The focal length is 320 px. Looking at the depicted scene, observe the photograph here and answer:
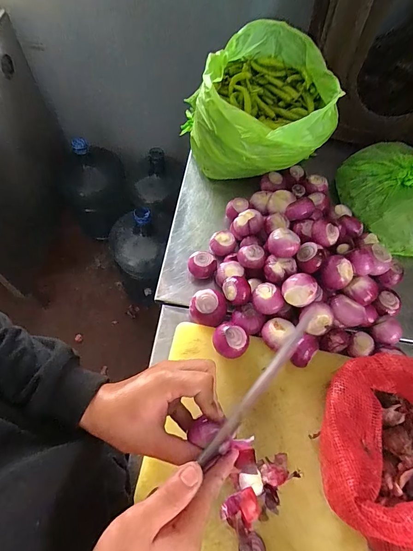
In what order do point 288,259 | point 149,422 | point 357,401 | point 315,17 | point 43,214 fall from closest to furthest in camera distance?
point 149,422 < point 357,401 < point 288,259 < point 315,17 < point 43,214

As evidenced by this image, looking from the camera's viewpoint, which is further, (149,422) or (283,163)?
(283,163)

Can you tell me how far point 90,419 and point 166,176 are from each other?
1040 millimetres

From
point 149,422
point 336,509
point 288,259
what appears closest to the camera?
point 149,422

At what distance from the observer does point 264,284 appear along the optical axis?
52.1cm

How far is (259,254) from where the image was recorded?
55.2cm

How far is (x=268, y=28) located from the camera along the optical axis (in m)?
0.570

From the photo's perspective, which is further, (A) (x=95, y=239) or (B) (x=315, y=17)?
(A) (x=95, y=239)

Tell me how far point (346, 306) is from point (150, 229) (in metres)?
0.750

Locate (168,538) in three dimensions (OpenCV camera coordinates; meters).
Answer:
(-0.030, 0.206, 0.255)

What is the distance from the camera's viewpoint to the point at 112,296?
136.5cm

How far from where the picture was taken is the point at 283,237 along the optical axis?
20.34 inches

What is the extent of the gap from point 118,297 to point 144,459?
3.169 feet

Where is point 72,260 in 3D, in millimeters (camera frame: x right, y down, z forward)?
(-551, -63, 1332)

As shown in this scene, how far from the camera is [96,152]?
1.175m

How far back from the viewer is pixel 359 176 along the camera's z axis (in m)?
0.633

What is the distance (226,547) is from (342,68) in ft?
2.547

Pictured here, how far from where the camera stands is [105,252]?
141.2cm

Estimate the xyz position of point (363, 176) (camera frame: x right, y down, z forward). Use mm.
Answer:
(305, -192, 629)

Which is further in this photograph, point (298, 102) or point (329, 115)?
point (298, 102)

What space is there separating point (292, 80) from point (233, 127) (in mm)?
201

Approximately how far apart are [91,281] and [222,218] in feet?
2.928

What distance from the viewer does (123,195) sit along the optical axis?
4.134 feet
